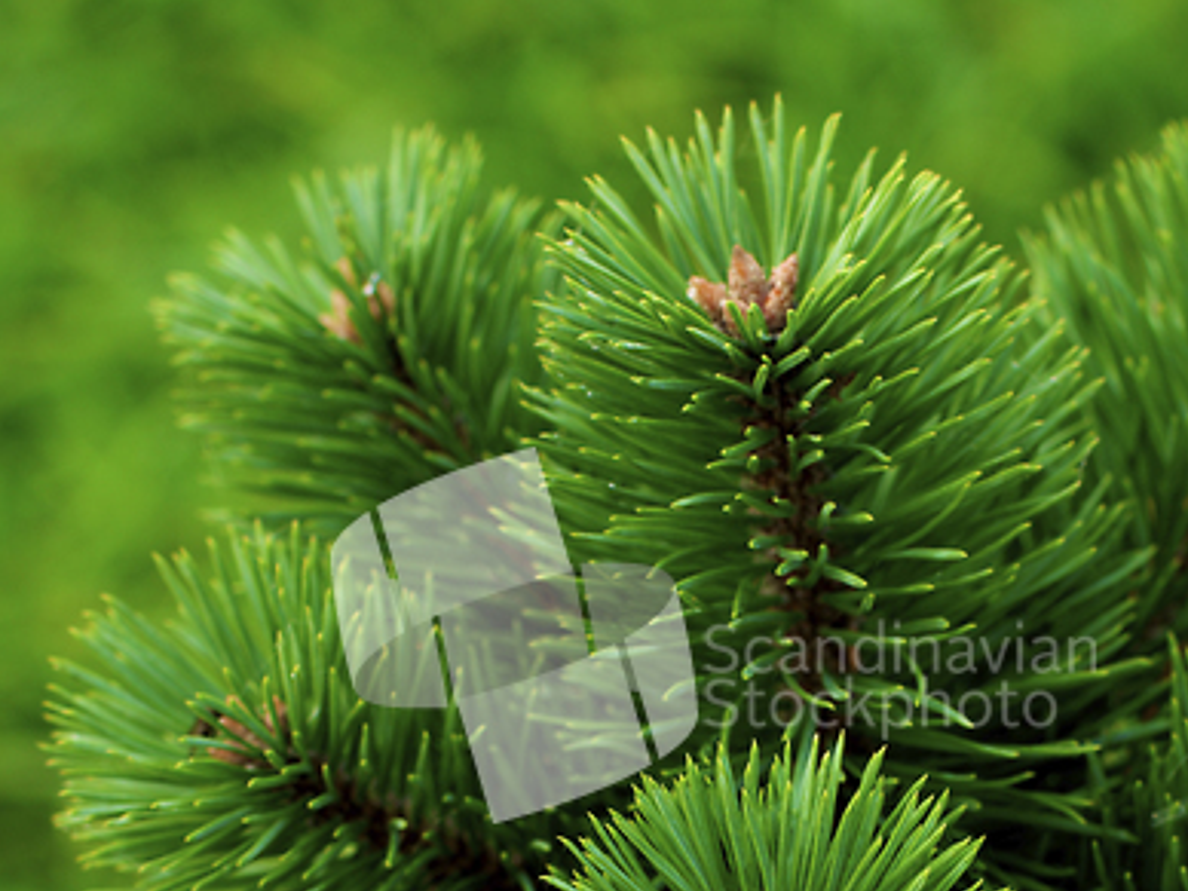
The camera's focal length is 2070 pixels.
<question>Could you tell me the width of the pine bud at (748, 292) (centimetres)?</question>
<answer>Looks like 1.5 centimetres.</answer>
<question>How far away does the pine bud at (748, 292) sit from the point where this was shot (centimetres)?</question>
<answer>Estimated at 30.2 centimetres.</answer>
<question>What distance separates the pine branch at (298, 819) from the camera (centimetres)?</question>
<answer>It's roughly 31.6 centimetres from the lens.</answer>
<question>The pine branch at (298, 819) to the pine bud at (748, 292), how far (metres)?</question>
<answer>Just about 0.105 metres.</answer>
